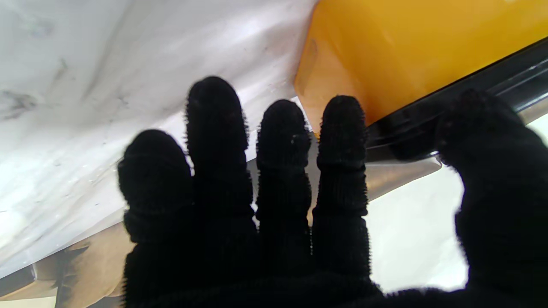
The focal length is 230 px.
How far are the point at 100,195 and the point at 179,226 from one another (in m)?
0.210

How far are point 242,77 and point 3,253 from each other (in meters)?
0.378

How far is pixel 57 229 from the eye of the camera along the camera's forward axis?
28.9 cm

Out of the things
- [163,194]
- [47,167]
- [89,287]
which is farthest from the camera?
[89,287]

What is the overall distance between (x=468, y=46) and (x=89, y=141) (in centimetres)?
18.3

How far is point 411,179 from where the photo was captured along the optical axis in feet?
1.622

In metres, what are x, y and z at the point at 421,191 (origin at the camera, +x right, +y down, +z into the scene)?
(0.313, 0.077, 0.489)

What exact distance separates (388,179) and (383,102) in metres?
0.449

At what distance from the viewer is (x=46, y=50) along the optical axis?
0.069 meters

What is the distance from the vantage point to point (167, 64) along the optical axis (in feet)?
0.327

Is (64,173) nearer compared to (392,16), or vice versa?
(392,16)

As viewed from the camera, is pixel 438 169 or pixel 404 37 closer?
pixel 404 37

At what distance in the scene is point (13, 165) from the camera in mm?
116

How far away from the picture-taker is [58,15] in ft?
0.203

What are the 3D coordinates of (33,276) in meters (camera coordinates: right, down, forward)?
(-0.476, 0.241, 0.453)

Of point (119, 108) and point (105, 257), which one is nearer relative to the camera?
point (119, 108)

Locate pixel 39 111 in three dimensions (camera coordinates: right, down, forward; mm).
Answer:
(-92, -17, 91)

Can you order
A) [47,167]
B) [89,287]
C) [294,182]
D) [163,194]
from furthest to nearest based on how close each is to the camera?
[89,287], [47,167], [294,182], [163,194]

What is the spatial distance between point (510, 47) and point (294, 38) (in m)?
0.091

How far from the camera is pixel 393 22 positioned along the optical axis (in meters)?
0.086

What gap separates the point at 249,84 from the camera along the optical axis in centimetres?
15.3

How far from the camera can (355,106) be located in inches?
3.91
